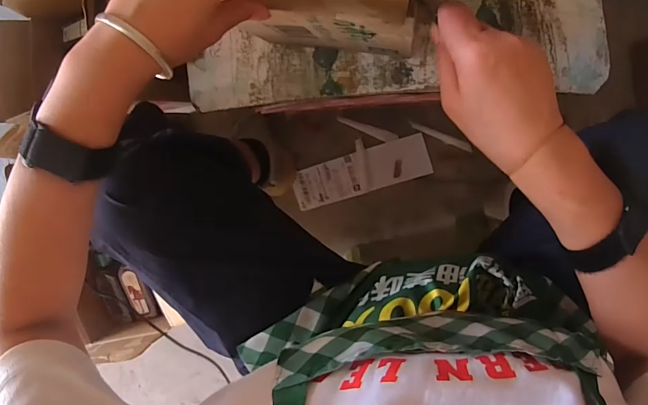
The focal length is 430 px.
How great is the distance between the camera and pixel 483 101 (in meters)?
0.232

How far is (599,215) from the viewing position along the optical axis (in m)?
0.230

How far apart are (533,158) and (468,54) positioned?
0.241 ft

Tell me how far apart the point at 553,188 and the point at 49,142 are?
0.300m

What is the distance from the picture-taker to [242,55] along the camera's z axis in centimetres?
55.1

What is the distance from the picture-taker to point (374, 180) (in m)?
0.776

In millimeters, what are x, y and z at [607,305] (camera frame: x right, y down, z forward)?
(202, 65, 244)

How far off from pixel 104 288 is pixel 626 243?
0.746 m

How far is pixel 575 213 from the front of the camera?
0.773 ft

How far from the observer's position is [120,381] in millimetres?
1034

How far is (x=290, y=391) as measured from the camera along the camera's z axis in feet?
0.762

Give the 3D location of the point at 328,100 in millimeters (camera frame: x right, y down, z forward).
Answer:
(7, -136, 556)

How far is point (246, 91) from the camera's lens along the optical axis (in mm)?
566

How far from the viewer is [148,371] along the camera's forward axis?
968mm

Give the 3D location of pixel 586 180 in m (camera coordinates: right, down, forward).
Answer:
(0.166, -0.018, 0.231)
